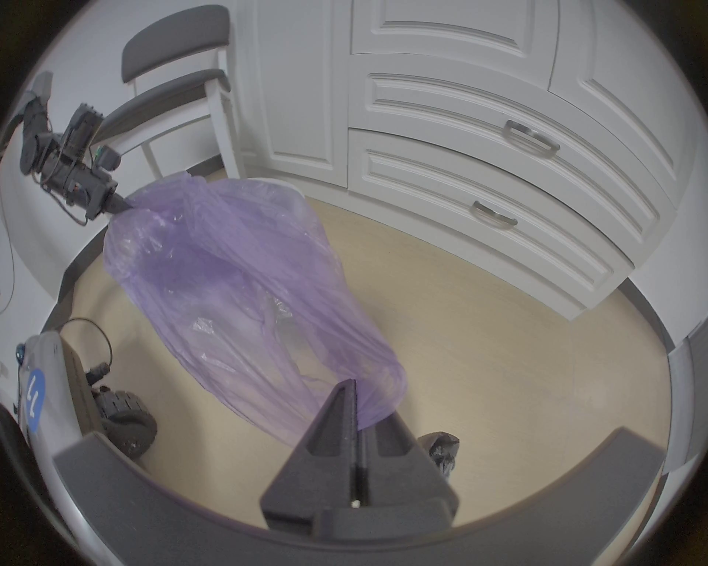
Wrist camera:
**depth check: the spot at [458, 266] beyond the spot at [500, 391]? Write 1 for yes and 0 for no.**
1

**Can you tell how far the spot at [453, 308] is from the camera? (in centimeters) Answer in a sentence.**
The distance from the camera to the spot at [453, 308] is 39.9 centimetres.

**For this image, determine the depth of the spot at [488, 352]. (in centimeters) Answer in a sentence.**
The spot at [488, 352] has a depth from the camera of 33.4 centimetres.

